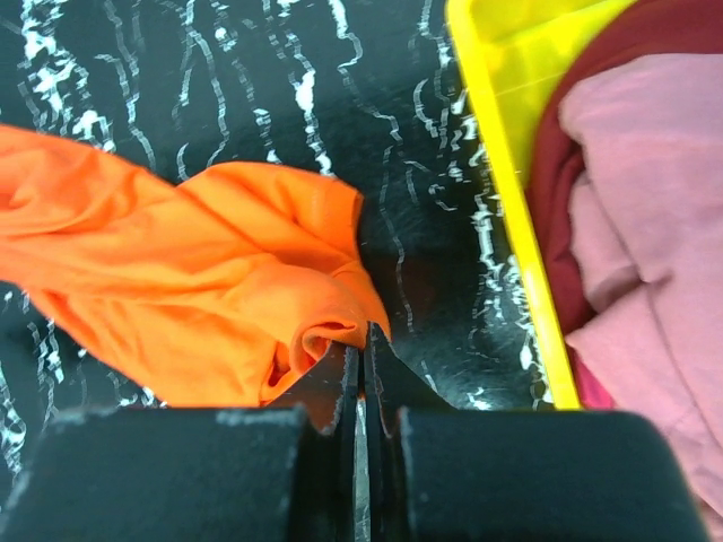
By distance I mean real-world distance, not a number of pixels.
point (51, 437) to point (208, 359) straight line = 32.8 cm
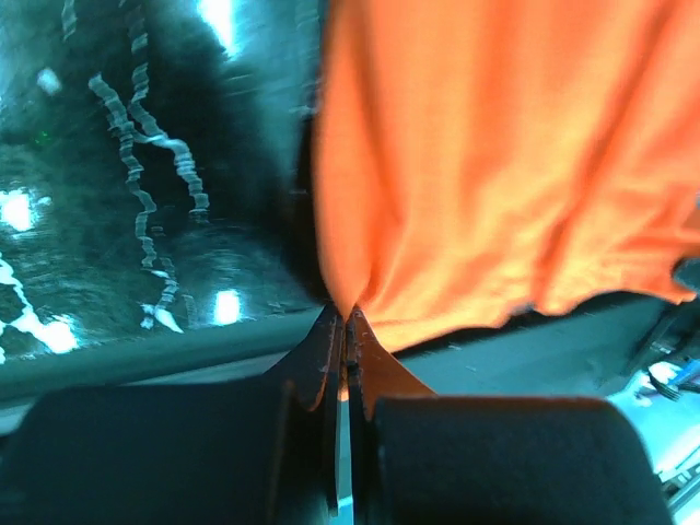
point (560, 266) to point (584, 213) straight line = 2.7 cm
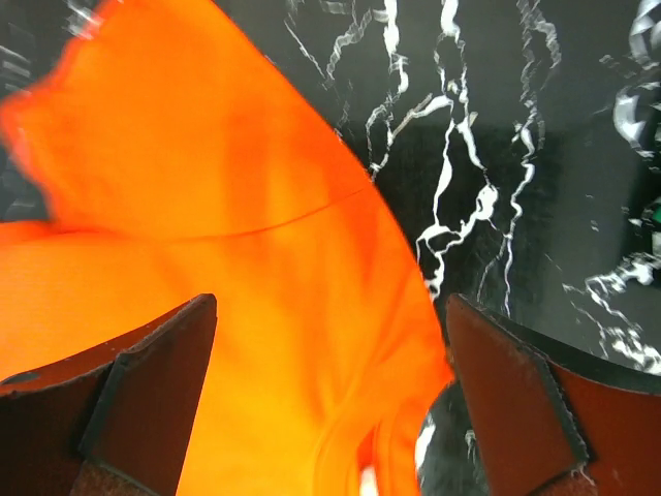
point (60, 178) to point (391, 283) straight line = 22.7 cm
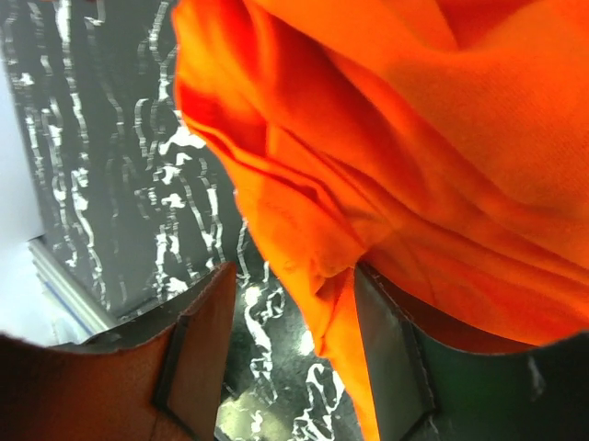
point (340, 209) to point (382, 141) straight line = 3.3 cm
